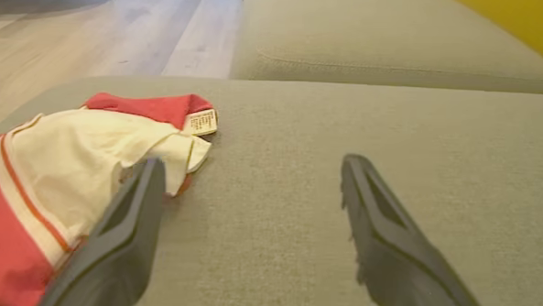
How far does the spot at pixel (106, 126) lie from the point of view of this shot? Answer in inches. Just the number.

11.3

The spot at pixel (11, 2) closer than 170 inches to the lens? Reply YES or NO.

YES

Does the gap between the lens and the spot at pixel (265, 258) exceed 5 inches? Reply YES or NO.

YES

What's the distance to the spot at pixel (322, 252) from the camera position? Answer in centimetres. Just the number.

28.9

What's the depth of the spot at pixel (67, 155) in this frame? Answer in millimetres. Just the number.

266

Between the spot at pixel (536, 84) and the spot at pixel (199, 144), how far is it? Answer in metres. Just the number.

0.646

